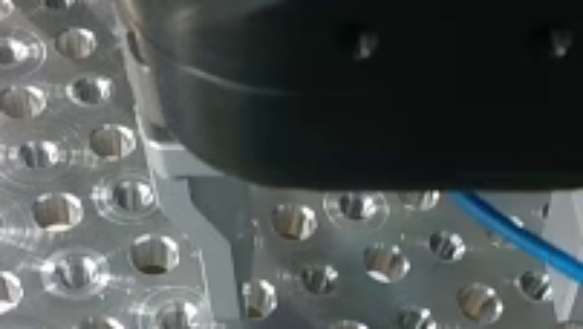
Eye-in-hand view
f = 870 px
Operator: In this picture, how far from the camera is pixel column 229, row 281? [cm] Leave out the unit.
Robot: 14.9
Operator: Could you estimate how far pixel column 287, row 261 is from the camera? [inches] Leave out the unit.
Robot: 6.7
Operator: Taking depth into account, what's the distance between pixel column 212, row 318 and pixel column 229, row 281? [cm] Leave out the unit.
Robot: 1.3
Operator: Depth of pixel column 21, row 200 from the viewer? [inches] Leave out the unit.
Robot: 6.7
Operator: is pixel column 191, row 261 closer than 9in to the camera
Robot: yes
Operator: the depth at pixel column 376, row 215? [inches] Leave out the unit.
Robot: 7.1
